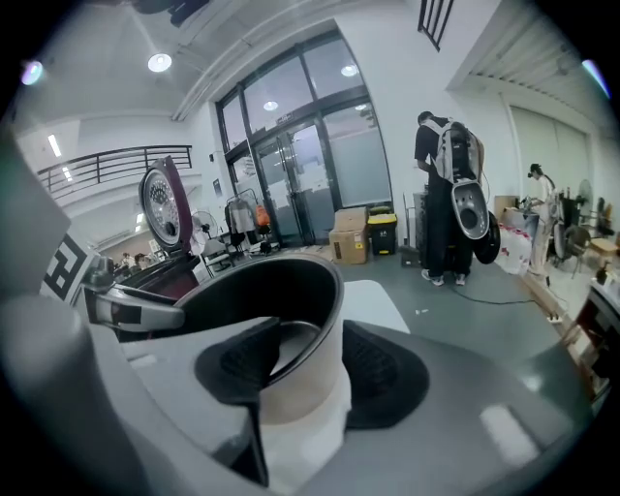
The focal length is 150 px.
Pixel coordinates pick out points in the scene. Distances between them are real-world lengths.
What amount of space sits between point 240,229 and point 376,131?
3272 mm

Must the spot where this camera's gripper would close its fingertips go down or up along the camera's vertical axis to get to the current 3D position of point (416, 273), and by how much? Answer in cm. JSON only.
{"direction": "down", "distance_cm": 22.4}

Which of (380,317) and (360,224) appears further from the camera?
(360,224)

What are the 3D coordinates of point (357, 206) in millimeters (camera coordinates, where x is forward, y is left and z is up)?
(2493, -817, 759)

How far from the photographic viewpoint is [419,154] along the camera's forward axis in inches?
36.06

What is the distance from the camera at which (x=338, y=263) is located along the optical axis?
2090 millimetres

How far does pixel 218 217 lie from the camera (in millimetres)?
3530

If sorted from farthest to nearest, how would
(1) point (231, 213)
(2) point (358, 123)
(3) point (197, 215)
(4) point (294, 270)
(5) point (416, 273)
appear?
(3) point (197, 215) → (1) point (231, 213) → (2) point (358, 123) → (5) point (416, 273) → (4) point (294, 270)

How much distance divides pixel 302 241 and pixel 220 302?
3.006 m

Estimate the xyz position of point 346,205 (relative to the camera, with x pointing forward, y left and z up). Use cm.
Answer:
(257.3, -62.3, 79.4)

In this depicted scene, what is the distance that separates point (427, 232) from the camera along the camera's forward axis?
1.192 metres

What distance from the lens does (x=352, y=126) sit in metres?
1.957

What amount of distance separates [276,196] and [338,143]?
1623mm

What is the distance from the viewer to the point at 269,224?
3.213m

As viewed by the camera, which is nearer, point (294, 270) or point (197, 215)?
point (294, 270)

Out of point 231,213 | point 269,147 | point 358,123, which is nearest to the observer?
point 358,123

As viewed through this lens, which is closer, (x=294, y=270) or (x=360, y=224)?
(x=294, y=270)

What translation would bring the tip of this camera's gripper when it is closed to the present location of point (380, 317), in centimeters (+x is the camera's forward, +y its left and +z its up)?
(13.9, -13.5, -7.5)

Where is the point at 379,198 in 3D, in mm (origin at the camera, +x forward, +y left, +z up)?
(2296, -1145, 875)

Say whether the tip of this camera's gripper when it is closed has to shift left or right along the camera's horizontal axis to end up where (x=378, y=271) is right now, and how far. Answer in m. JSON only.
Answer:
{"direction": "right", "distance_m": 0.812}

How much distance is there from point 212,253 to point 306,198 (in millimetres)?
2077

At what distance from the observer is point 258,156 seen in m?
2.777

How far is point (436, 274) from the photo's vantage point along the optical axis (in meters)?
1.161

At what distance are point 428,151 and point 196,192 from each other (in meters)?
5.285

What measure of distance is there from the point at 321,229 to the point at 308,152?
149.1cm

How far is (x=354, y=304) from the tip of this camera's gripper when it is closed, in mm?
226

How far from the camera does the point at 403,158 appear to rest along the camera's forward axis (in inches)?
65.87
